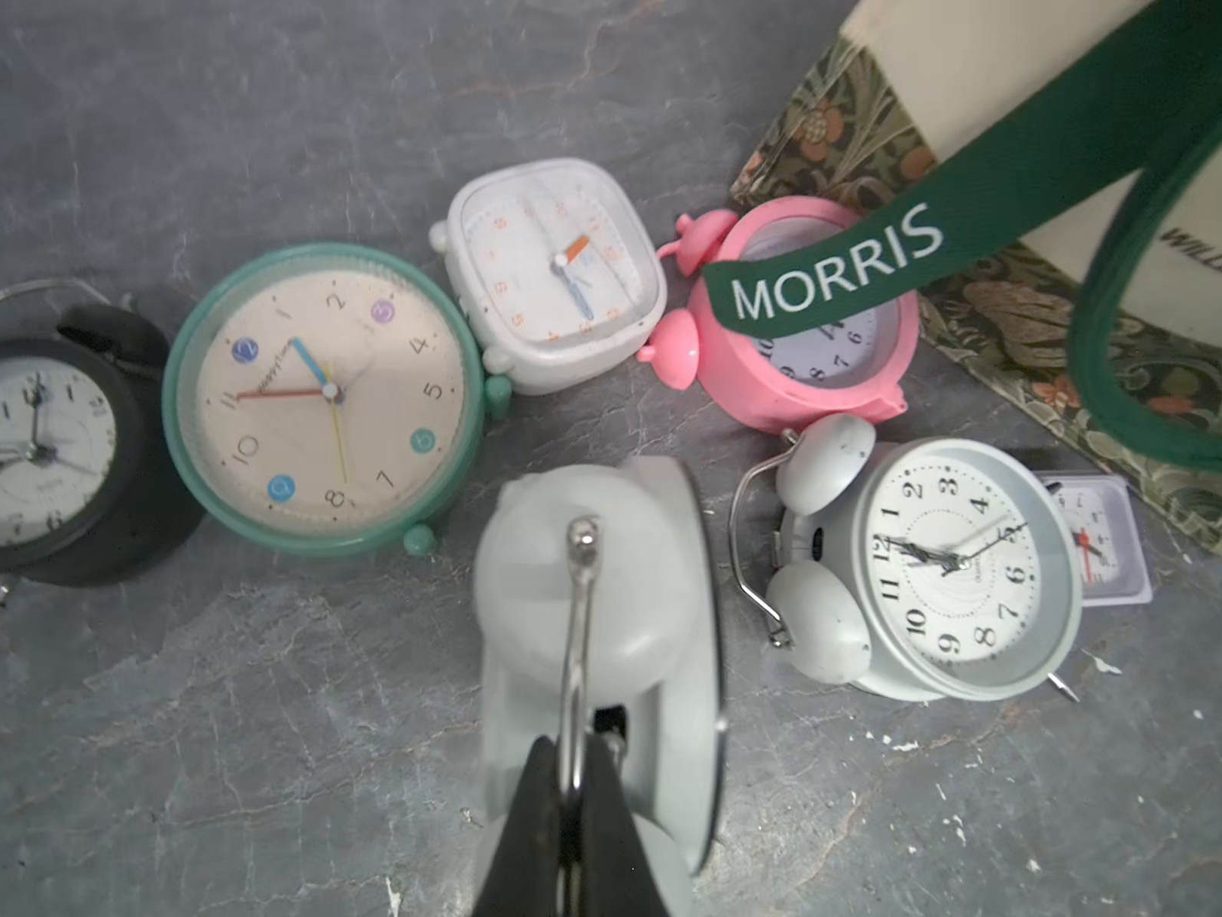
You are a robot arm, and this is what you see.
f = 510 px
If the robot picked up the mint green clock at pixel <328, 393>, it would carry it to the pink clock at pixel <802, 377> by moving it to the right in the frame.
Carrying the black alarm clock at pixel <28, 482> to the mint green clock at pixel <328, 393> means a horizontal move to the right in the frame.
